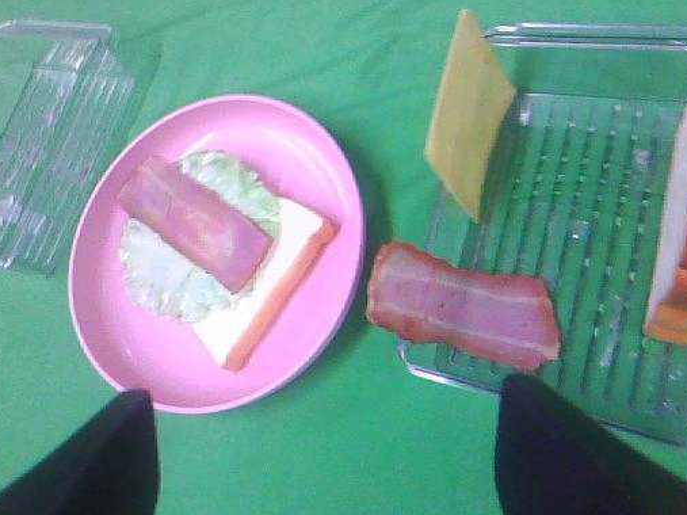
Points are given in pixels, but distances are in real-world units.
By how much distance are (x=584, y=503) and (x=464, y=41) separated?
293mm

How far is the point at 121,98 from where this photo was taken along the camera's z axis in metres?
0.53

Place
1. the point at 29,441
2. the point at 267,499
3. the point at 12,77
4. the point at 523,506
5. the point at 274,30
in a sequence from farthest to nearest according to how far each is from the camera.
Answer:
the point at 12,77, the point at 274,30, the point at 29,441, the point at 267,499, the point at 523,506

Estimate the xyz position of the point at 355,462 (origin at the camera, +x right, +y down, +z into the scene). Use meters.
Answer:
(0.007, 0.113, 0.375)

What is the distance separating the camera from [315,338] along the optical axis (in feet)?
1.28

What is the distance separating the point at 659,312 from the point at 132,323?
306mm

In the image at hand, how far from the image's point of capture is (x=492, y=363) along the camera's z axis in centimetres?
36.5

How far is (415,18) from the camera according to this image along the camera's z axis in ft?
1.50

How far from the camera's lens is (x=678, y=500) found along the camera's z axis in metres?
0.08

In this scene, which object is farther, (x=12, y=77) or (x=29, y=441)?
(x=12, y=77)

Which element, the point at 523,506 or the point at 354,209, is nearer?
the point at 523,506

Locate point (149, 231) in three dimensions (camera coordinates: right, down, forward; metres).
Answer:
(-0.125, -0.017, 0.432)

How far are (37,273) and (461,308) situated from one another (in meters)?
0.33

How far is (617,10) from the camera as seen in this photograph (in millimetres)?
407

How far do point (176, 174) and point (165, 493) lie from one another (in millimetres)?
200

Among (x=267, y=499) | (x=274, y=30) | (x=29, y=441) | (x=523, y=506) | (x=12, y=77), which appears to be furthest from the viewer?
(x=12, y=77)

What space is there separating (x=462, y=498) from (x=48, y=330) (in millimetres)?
310

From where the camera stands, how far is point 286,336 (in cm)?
40.7

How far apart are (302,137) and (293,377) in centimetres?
15.9

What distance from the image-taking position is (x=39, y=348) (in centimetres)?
47.8

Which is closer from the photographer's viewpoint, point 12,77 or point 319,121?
point 319,121

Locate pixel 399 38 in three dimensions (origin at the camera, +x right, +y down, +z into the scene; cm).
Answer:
(3.7, -14.7, 45.7)

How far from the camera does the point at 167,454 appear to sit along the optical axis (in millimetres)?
416
